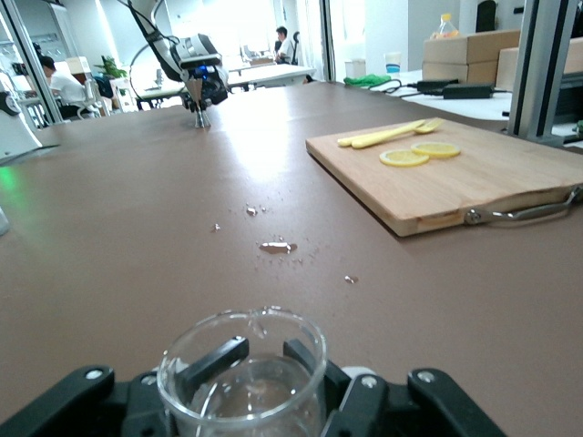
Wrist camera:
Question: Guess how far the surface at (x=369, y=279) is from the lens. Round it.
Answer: 26 centimetres.

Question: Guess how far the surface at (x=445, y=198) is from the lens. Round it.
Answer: 32 centimetres.

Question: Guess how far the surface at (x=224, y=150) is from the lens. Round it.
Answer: 66 centimetres.

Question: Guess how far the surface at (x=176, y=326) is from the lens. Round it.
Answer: 24 centimetres.

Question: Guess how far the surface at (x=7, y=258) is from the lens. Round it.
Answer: 36 centimetres.

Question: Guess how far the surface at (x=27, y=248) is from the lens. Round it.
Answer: 38 centimetres.

